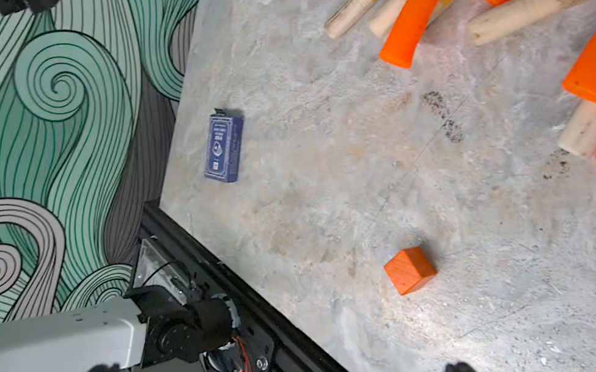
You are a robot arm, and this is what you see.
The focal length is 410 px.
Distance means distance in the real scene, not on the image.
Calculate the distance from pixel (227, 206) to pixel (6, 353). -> Just about 319 mm.
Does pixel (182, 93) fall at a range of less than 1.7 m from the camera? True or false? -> True
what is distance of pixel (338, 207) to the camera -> It's roughly 479 mm from the lens.
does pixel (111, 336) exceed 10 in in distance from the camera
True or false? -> True
